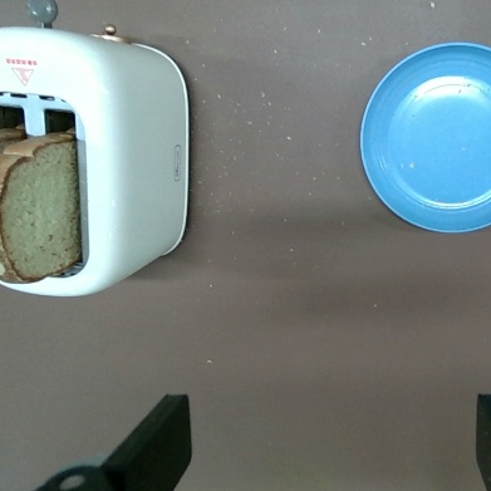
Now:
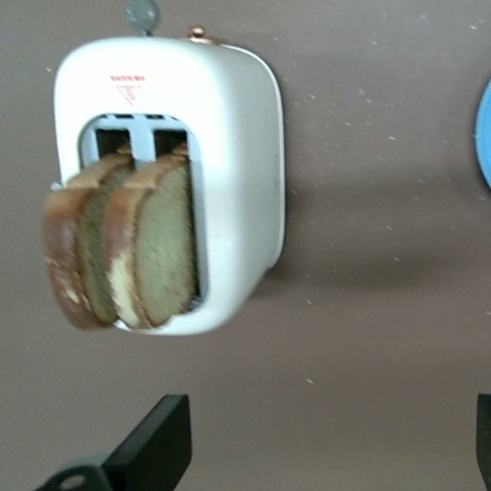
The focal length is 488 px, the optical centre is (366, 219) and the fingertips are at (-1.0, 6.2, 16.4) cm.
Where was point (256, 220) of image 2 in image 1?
[145, 199]
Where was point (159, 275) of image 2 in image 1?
[33, 235]
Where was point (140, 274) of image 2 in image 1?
[7, 228]
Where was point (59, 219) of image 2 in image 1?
out of view
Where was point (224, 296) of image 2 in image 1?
[103, 263]
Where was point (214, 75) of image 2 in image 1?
[101, 67]
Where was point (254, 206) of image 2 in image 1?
[141, 186]
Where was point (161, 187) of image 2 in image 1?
[39, 157]
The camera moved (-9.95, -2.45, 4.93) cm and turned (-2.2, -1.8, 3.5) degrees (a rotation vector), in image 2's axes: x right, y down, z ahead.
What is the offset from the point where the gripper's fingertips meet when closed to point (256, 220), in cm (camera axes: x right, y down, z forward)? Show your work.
In image 1: (145, 199)
Lens distortion: small
Without the rotation = (145, 199) rotated by (2.2, 1.8, -3.5) degrees = (161, 194)
Disparity in x = 161 - 256 = -95 px
Pixels from centre = 161 - 366 = -205 px
Depth = (focal length × move right - pixels from centre × move ahead) / disparity = (488 × (-9.95) - (-205) × 4.93) / (-95) = (-4855.6 - (-1010.65)) / (-95) = -3844.95 / (-95) = 40.5 cm
Right of the camera = (x - centre x) × depth / focal length = (256 - 366) × 40.5 / 488 = -9.1 cm
Down from the camera = (y - centre y) × depth / focal length = (220 - 219) × 40.5 / 488 = 0.1 cm
From the fingertips = (right, down, depth) - fingertips = (-9.1, 0.1, 40.5) - (-1.0, 6.2, 16.4) = (-8.1, -6.1, 24.1) cm
Is that point where the fingertips would close? no
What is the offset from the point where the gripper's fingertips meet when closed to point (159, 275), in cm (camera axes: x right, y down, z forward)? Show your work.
In image 1: (33, 235)
Lens distortion: small
Without the rotation = (33, 235) rotated by (2.2, 1.8, -3.5) degrees = (56, 236)
Disparity in x = 56 - 159 = -103 px
Pixels from centre = 56 - 366 = -310 px
Depth = (focal length × move right - pixels from centre × move ahead) / disparity = (488 × (-9.95) - (-310) × 4.93) / (-103) = (-4855.6 - (-1528.3)) / (-103) = -3327.3 / (-103) = 32.3 cm
Right of the camera = (x - centre x) × depth / focal length = (159 - 366) × 32.3 / 488 = -13.7 cm
Down from the camera = (y - centre y) × depth / focal length = (275 - 219) × 32.3 / 488 = 3.7 cm
From the fingertips = (right, down, depth) - fingertips = (-13.7, 3.7, 32.3) - (-1.0, 6.2, 16.4) = (-12.7, -2.5, 15.9) cm
Is that point where the fingertips would close? no
